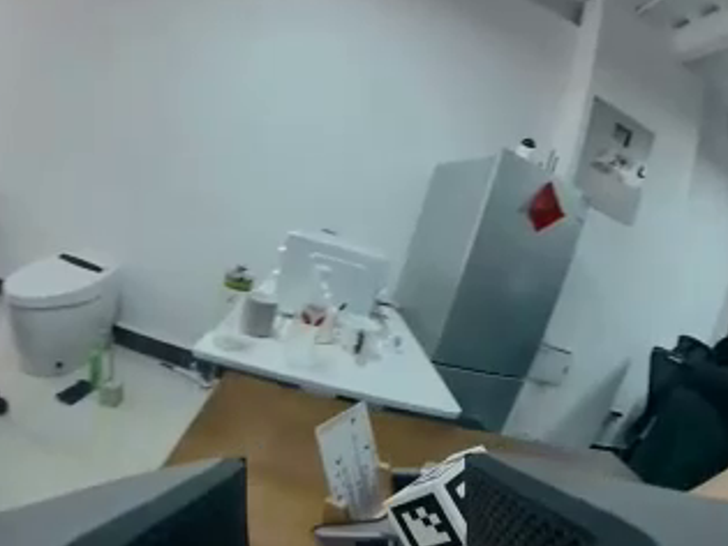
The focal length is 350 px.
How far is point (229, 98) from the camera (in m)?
1.61
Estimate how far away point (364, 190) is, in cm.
174.4
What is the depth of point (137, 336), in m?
1.89
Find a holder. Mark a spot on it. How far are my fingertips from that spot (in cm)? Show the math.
Where the fingertips would meet: pixel (377, 455), depth ~ 11.0 cm
Holder: pixel (345, 459), depth ~ 36.2 cm
Ahead = object depth - fingertip depth = 36.2 - 11.0 = 25.2 cm
Right of the fingertips ~ -1.7 cm
Down from the fingertips ~ 12.7 cm
Total distance = sqrt(ahead**2 + right**2 + down**2) = sqrt(25.2**2 + (-1.7)**2 + 12.7**2) = 28.3 cm
